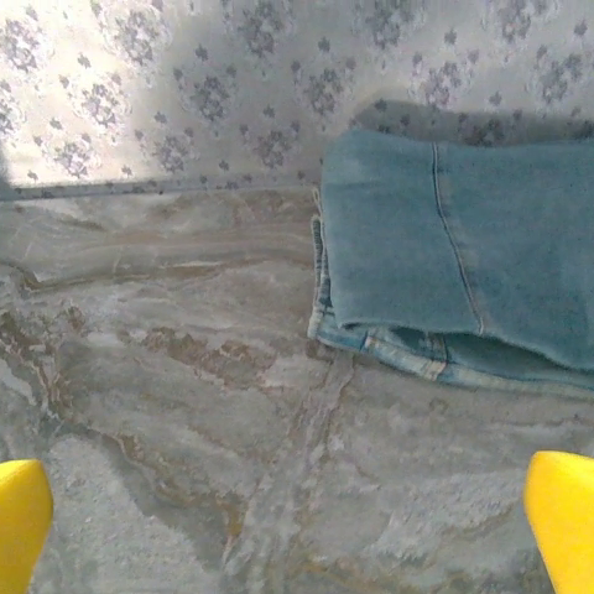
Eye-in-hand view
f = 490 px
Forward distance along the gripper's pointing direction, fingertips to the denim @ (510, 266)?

~11.7 in.

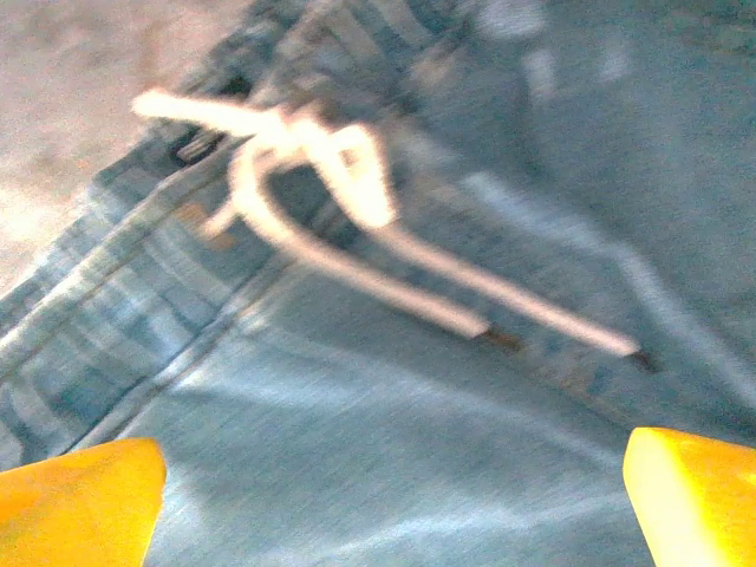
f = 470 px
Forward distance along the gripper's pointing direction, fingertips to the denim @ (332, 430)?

~3.0 in.

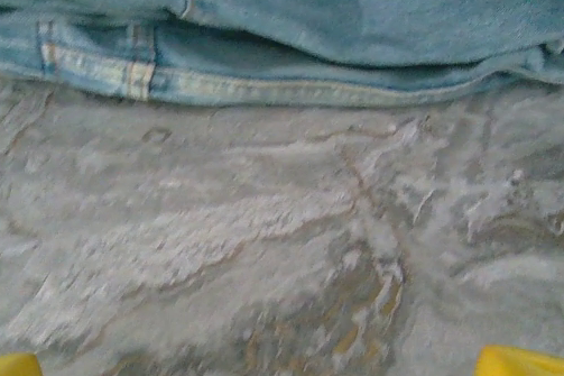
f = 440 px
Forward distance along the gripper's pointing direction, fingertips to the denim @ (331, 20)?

~7.5 in.

